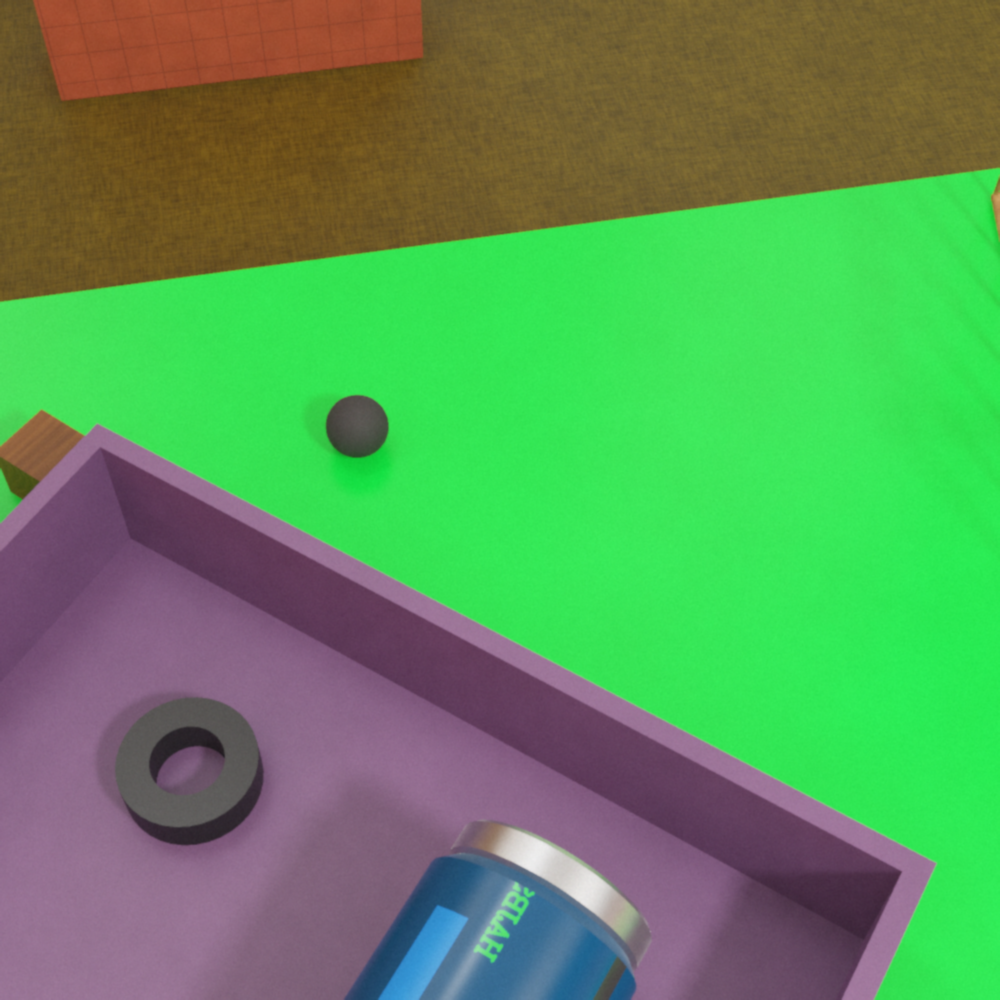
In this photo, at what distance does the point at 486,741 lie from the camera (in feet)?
2.24

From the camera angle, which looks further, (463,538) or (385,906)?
(463,538)

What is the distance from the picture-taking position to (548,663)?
62.4cm

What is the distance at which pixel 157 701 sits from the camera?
69.4cm

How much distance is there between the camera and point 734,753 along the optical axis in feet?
2.25

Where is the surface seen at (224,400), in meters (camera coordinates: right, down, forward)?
(-0.142, -0.051, 0.799)

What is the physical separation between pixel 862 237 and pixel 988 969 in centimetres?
41.6

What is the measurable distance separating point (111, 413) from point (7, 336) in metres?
0.08

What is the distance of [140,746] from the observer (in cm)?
66.0

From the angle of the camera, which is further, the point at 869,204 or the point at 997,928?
the point at 869,204

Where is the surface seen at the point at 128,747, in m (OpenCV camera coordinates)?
(-0.158, 0.105, 0.660)

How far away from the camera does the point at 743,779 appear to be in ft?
1.95

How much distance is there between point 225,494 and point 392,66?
1.70 m

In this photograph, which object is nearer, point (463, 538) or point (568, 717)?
point (568, 717)

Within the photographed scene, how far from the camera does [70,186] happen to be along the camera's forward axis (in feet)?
6.90

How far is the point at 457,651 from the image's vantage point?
0.64m

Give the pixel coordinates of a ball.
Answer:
(357, 426)

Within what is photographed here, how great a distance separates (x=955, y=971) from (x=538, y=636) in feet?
0.75
